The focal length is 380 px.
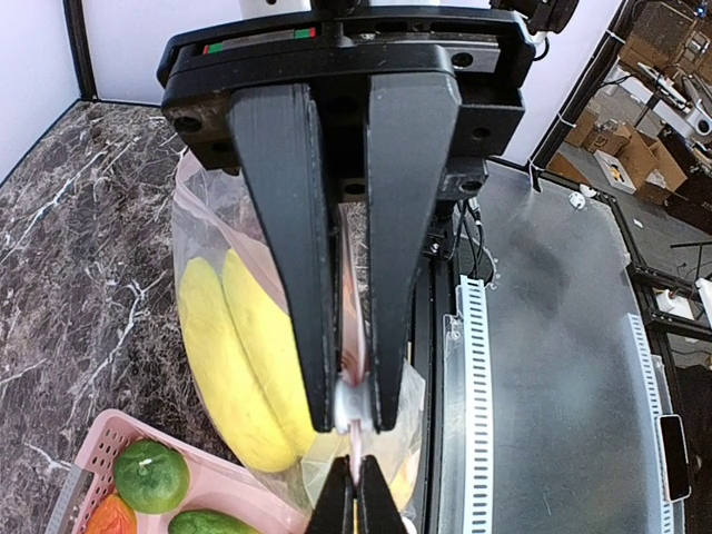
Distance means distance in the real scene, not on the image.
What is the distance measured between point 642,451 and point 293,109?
0.673 m

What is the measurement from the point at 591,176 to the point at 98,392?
3.038 meters

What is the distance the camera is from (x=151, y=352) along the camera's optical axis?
0.394m

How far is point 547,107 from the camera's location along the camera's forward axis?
62.9 centimetres

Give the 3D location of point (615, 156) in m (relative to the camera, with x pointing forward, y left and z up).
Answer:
(2.671, -2.358, 0.985)

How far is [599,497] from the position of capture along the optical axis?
0.378m

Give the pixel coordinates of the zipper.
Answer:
[356, 442]

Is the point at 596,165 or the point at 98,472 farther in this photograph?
the point at 596,165

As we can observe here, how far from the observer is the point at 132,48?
0.610 m

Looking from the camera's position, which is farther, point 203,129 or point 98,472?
point 98,472

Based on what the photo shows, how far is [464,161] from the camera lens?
0.117 metres

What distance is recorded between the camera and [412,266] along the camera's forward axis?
7.8 centimetres

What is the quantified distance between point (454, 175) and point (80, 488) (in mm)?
366

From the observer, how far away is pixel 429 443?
38.7 centimetres

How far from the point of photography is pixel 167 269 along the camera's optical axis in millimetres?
458

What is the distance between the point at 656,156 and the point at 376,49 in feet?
12.358

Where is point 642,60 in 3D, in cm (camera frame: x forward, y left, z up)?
(285.7, -323.8, 227.6)

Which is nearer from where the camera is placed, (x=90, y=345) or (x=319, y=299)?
(x=319, y=299)
